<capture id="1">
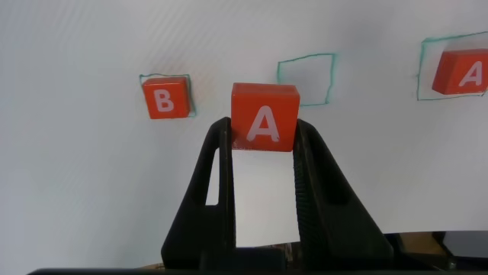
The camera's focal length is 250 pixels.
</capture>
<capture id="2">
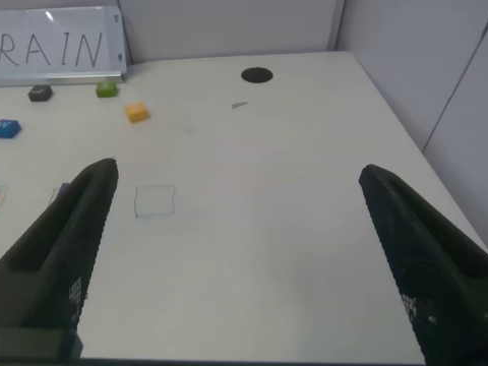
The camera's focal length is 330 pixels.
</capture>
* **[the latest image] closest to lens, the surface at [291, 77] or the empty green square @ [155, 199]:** The empty green square @ [155, 199]
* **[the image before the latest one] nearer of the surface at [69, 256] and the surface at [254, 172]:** The surface at [254, 172]
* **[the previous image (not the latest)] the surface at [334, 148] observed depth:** 22.3 cm
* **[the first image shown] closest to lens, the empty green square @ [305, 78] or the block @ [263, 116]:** The block
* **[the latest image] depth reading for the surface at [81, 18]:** 56.8 cm
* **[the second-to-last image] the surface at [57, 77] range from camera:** 19.5 cm
